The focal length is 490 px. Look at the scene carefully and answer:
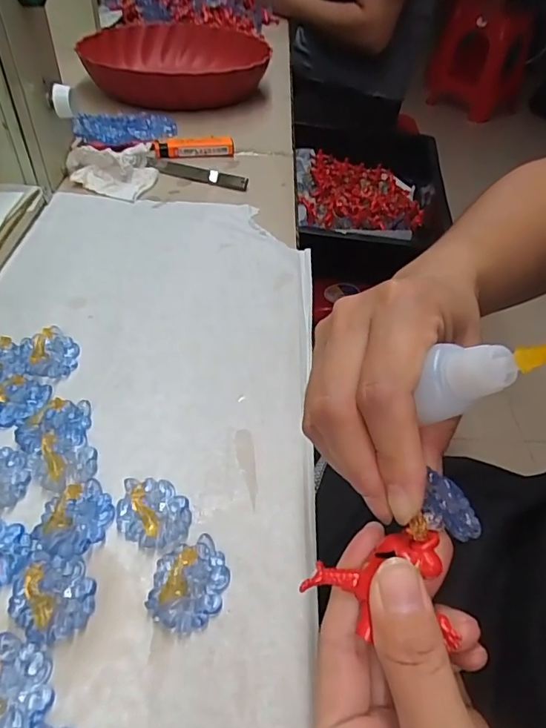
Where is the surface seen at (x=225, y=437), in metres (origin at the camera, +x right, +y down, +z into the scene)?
(-0.025, 0.040, 0.265)

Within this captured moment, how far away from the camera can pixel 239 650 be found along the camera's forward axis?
19.2 cm

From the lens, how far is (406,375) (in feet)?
0.514

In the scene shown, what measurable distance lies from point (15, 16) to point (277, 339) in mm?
311

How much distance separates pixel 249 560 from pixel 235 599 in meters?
0.017

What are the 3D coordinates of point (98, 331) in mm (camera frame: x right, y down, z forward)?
(-113, -21, 319)

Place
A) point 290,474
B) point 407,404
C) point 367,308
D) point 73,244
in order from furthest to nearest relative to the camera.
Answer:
point 73,244 > point 290,474 > point 367,308 > point 407,404

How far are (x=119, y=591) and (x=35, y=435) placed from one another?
0.092 m

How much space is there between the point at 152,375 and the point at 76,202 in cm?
23.3

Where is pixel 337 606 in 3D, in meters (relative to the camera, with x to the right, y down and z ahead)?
(0.022, 0.081, 0.165)

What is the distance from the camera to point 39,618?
0.629ft

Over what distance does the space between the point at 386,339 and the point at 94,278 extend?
26.3 cm

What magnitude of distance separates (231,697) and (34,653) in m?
0.076

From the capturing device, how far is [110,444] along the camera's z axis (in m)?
0.257

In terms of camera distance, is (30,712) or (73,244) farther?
(73,244)

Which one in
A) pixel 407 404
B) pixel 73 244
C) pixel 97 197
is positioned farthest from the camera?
pixel 97 197

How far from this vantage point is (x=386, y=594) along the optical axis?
0.482 feet

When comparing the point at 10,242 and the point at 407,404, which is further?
the point at 10,242

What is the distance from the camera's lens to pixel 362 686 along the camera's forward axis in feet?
0.501

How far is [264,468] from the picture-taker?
0.252m

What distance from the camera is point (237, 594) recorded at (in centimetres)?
20.7

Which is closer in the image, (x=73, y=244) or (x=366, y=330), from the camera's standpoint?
(x=366, y=330)

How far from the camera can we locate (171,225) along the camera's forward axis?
41.5 centimetres
